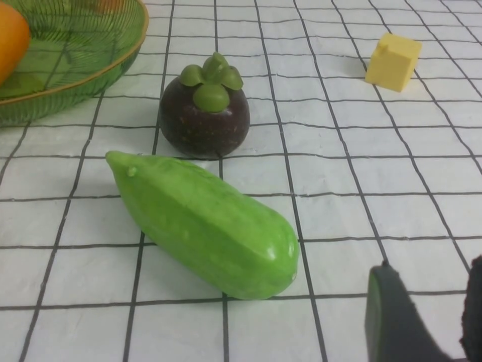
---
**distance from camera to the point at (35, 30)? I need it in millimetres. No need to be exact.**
471 millimeters

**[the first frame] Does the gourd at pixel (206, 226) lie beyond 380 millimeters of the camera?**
no

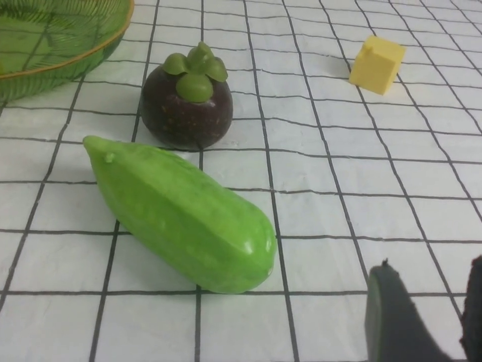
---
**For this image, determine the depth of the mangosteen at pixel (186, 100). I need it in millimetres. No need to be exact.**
304 millimeters

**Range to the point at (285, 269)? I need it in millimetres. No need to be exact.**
266 millimeters

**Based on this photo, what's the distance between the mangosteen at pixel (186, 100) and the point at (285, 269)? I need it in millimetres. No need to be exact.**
128 millimeters

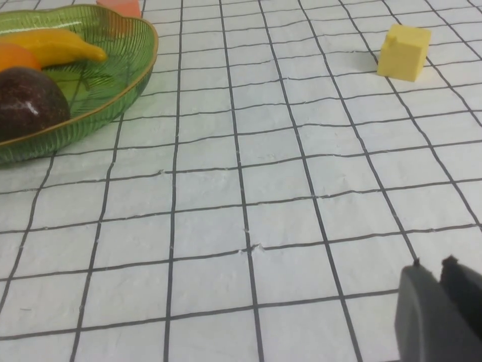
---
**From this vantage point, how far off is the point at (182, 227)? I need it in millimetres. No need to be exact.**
306 millimeters

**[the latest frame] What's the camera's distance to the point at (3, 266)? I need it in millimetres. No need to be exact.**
294 millimeters

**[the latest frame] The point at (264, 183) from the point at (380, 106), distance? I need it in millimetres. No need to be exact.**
136 millimeters

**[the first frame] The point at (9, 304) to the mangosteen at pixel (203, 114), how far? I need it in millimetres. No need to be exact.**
160 millimeters

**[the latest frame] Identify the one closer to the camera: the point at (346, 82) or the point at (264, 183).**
the point at (264, 183)

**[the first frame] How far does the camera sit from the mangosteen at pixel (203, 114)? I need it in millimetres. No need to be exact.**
307 millimeters

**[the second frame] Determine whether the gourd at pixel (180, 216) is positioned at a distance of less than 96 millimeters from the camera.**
no

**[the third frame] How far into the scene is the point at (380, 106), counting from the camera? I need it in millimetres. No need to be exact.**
391 millimeters

